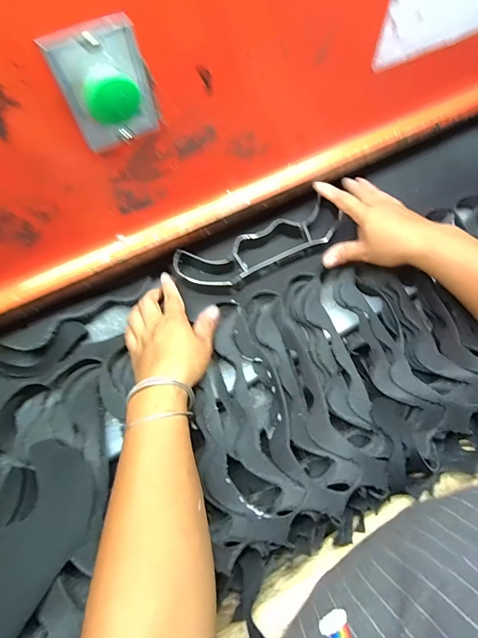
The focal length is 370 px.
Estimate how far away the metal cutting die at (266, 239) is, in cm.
47.0
